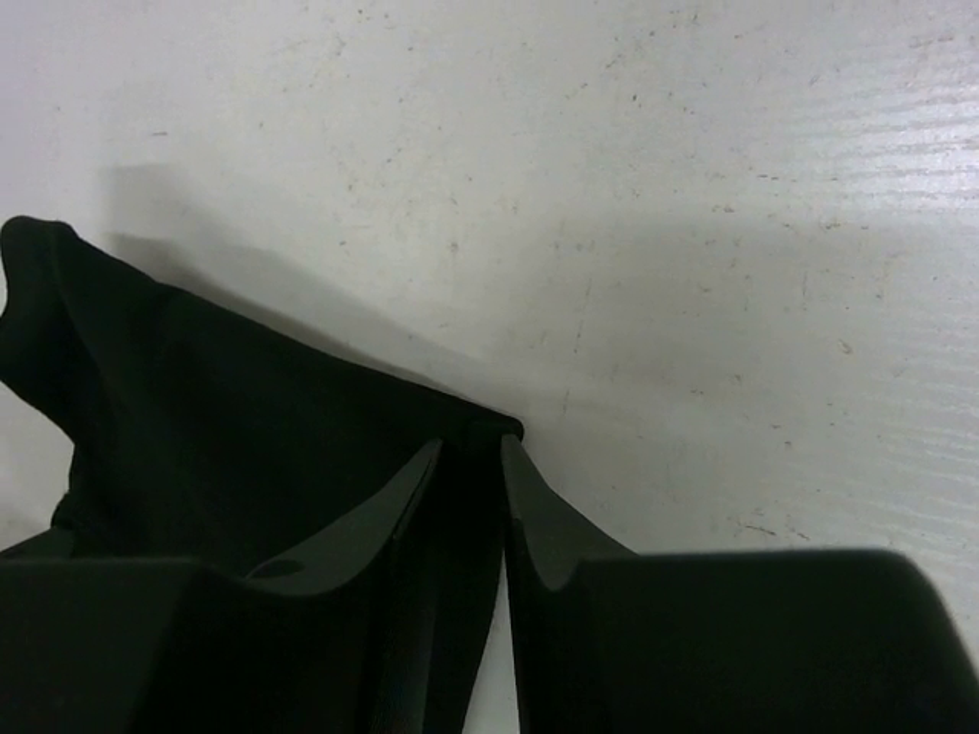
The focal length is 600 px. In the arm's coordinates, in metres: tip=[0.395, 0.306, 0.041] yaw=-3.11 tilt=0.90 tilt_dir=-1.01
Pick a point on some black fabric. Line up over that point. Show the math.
Black fabric: pixel (225, 436)
Spot straight below the gripper: (497, 440)
Gap right in the picture: about -0.099 m
Gap up in the picture: about -0.007 m
Picture right, in the arm's axes = (cos(yaw), sin(yaw)) = (cos(-3.11), sin(-3.11)) = (-1.000, -0.032)
Picture up, in the arm's axes = (-sin(yaw), cos(yaw)) = (0.032, -1.000)
Move = gap right * picture right + gap up * picture up = -0.099 * (-1.000, -0.032) + (-0.007) * (0.032, -1.000) = (0.099, 0.010) m
New position = tip + move = (0.395, 0.306) + (0.099, 0.010) = (0.494, 0.316) m
Length of the move = sqrt(0.099^2 + 0.010^2) = 0.100 m
Lined up already (within 0.02 m)? 0.100 >= 0.02, so no
